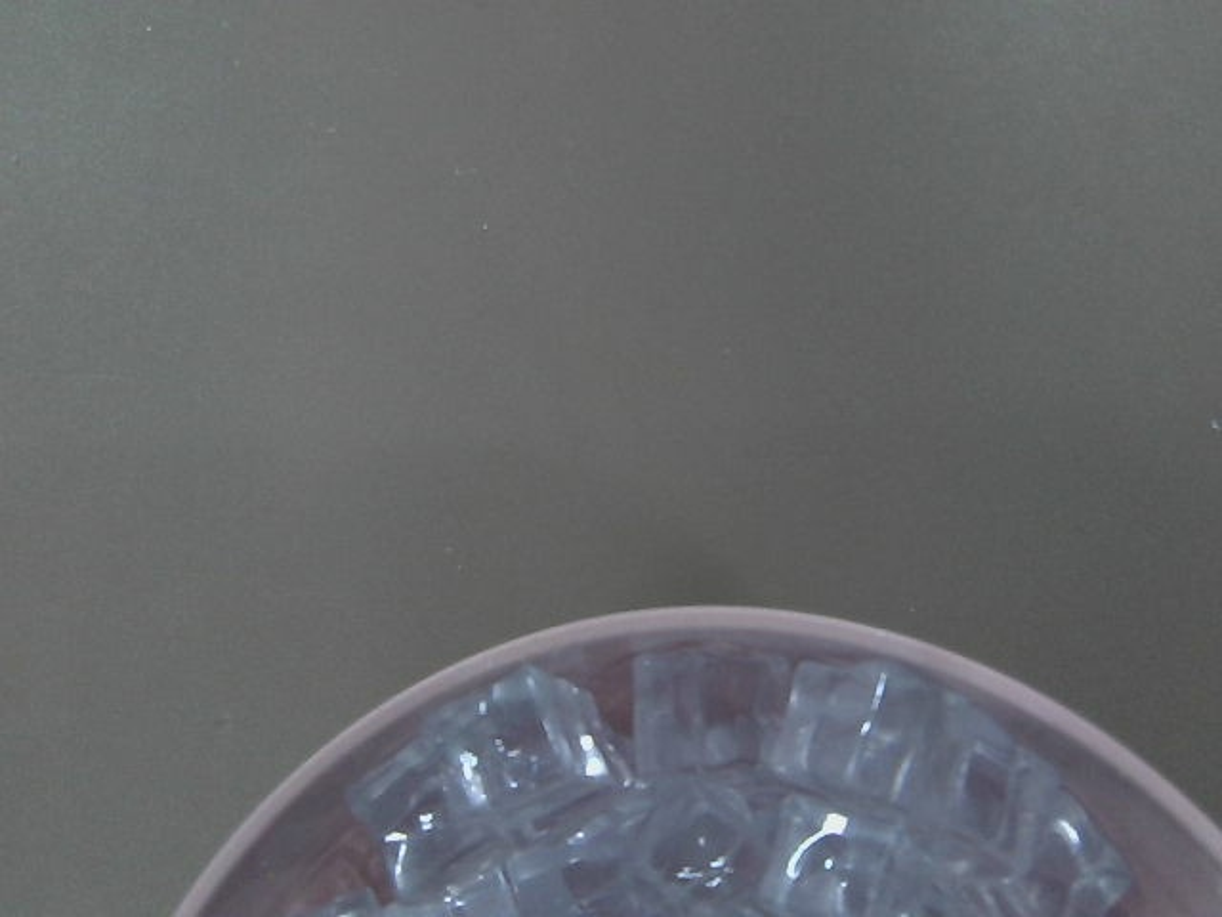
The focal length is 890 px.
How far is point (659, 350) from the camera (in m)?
0.251
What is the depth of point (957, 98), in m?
0.259
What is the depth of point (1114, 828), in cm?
19.4
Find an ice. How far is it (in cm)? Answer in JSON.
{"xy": [707, 705], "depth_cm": 16.9}
